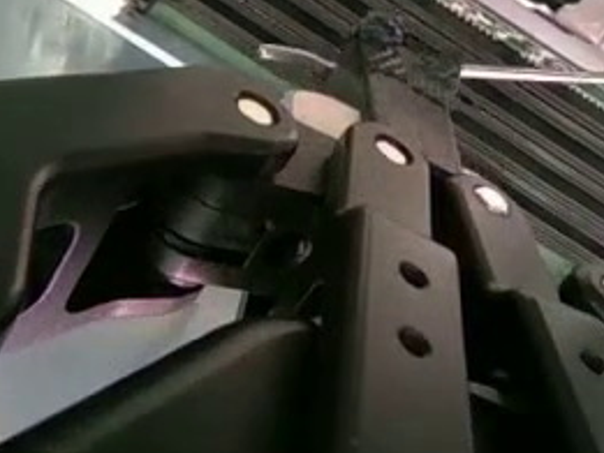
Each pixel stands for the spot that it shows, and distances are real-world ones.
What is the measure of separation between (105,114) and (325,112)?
0.142 feet

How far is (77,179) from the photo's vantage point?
0.295 feet

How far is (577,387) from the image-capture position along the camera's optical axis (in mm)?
88

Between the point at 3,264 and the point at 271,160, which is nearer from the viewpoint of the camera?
the point at 3,264

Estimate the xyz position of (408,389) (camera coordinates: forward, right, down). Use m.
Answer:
(0.077, 0.009, 0.013)

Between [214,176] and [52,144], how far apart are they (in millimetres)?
23

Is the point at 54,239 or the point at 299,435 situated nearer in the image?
the point at 299,435

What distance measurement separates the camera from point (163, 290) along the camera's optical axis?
0.109 meters

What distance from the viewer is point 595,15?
0.163 m

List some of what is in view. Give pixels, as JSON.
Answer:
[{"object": "thin wire locking lever", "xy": [531, 72]}]

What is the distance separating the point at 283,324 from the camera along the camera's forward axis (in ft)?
0.293

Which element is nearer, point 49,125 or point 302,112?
point 49,125

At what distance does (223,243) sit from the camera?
0.362 feet

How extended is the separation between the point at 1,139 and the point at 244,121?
0.032 metres

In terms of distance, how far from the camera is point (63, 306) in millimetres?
100

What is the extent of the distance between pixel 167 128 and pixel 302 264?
0.023 m

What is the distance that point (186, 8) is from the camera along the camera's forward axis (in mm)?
204

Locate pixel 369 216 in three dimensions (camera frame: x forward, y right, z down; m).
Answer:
(0.098, 0.007, -0.001)
